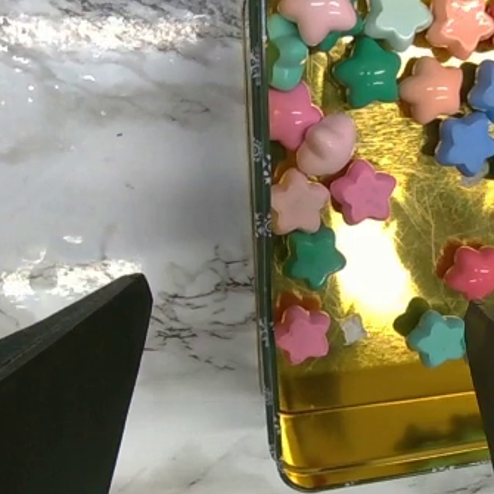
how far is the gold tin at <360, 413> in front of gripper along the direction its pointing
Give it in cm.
1.9 centimetres
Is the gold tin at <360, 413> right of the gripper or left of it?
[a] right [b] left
a
